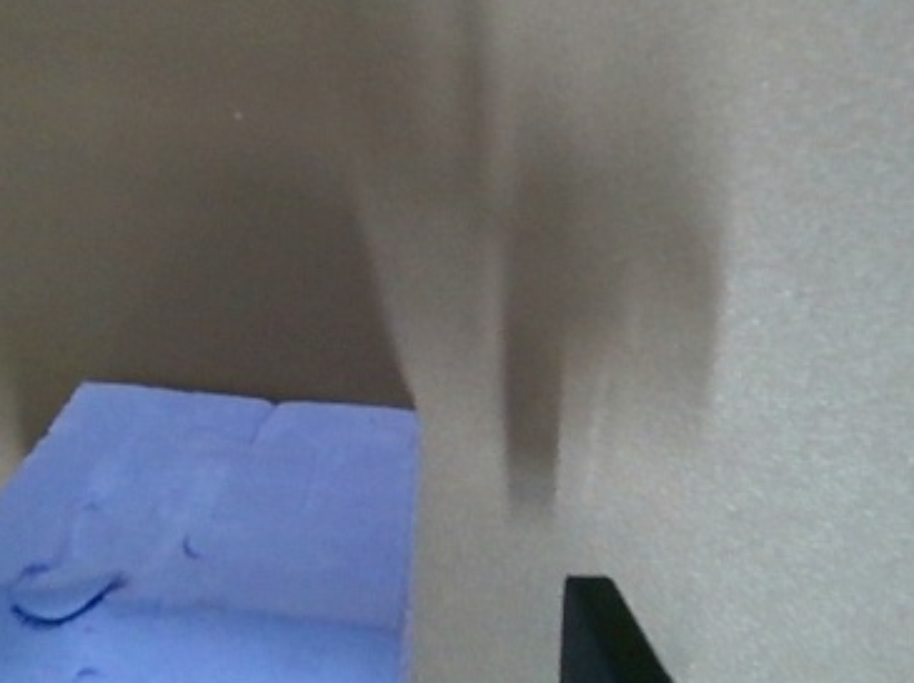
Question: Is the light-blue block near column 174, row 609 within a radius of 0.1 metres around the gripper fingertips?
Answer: yes

